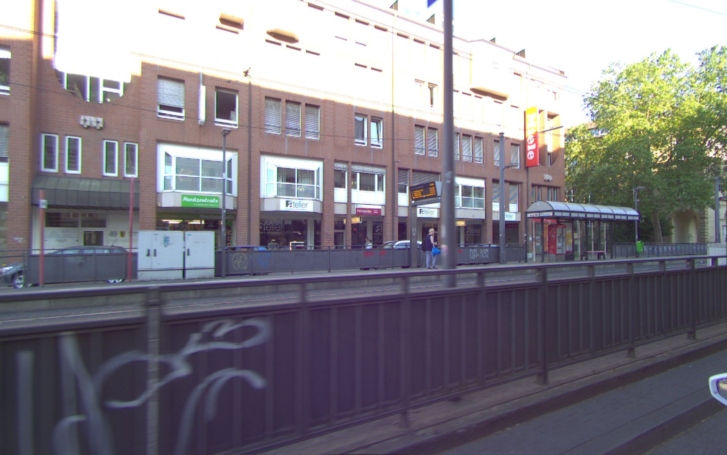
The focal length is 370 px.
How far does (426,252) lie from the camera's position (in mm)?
15117

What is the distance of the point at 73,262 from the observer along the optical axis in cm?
1008

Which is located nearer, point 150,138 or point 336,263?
point 336,263

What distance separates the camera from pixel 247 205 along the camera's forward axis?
21.2m

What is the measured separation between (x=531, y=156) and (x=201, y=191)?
27.0 m

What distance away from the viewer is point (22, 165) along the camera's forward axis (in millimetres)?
16428

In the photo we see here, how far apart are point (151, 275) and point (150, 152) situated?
1080 cm

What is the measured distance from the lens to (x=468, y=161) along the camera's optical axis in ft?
98.7

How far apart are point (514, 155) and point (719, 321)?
3060cm

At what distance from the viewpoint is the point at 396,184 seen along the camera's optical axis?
32.5 meters

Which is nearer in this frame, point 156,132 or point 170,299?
point 170,299

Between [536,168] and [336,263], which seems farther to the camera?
[536,168]

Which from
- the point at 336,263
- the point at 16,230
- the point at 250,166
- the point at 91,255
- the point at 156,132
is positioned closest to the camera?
the point at 91,255

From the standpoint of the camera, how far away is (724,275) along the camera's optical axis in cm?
520

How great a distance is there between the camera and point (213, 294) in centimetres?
979

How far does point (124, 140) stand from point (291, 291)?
1505 centimetres

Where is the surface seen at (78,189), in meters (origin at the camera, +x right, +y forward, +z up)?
(-13.60, 17.58, 1.87)

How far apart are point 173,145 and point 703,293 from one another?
841 inches

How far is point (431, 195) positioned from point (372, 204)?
11204 millimetres

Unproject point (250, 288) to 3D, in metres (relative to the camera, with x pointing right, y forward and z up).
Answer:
(-3.18, 10.27, -1.53)

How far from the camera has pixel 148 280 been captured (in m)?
10.4

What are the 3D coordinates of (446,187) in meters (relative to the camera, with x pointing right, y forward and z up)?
(0.60, 2.80, 0.30)

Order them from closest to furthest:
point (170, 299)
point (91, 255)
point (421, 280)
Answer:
point (170, 299)
point (91, 255)
point (421, 280)
